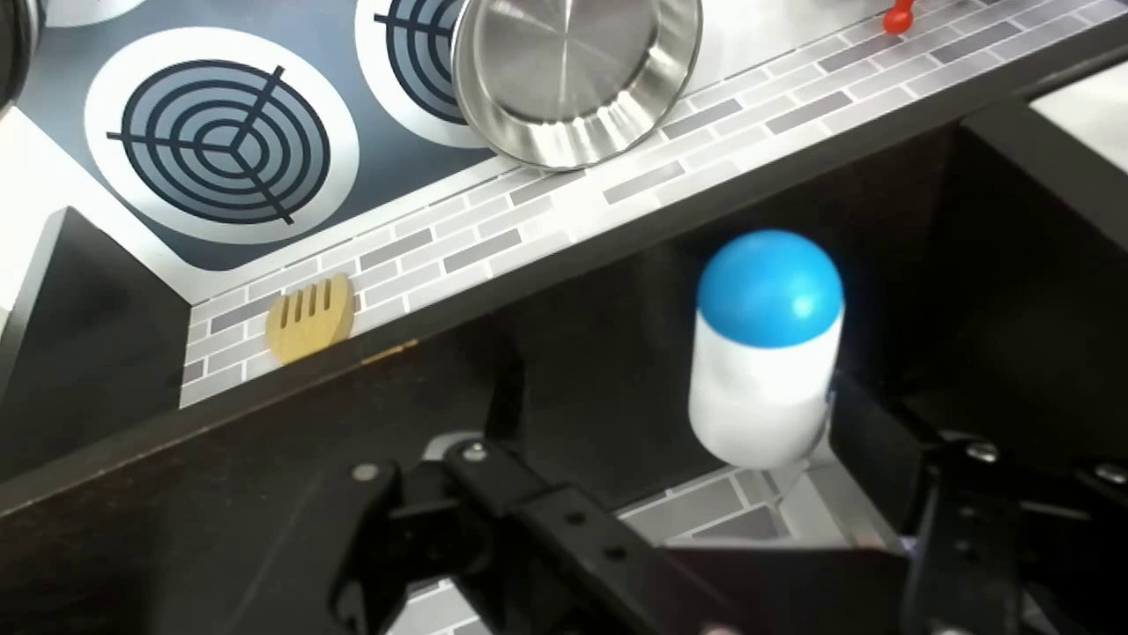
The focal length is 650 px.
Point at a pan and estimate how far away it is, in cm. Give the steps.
Pixel: (565, 70)
Edge pixels: (453, 85), (686, 85)
Size in pixels = 686 - 453 = 233 px
True size ~ 11.8 cm
Distance from the camera = focal length * true size / size in pixels = 650 * 11.8 / 233 = 32.9 cm
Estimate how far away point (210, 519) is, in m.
0.165
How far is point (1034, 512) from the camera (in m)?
0.108
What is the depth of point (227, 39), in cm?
28.1
